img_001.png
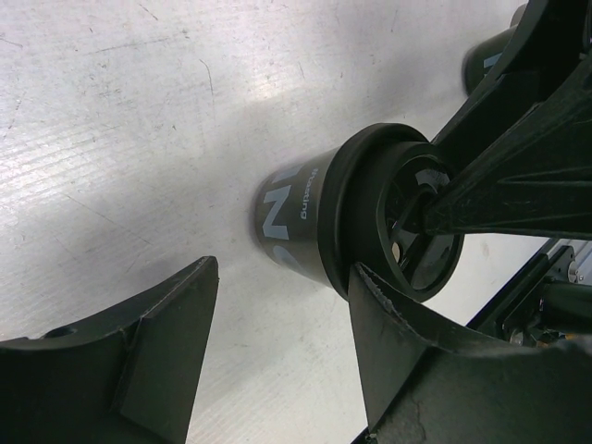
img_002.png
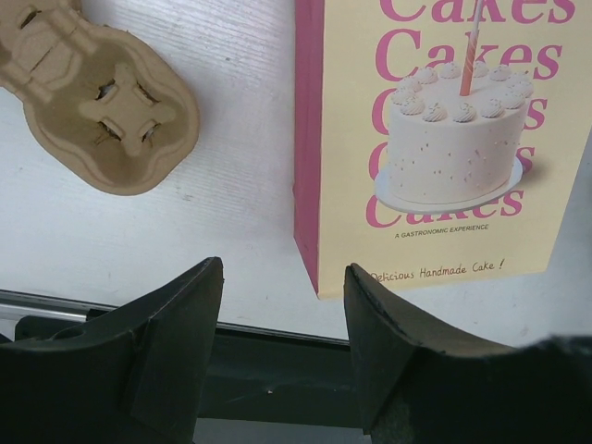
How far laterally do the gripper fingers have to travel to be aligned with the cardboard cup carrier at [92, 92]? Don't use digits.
left by six inches
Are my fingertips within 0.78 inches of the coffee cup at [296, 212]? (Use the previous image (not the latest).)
no
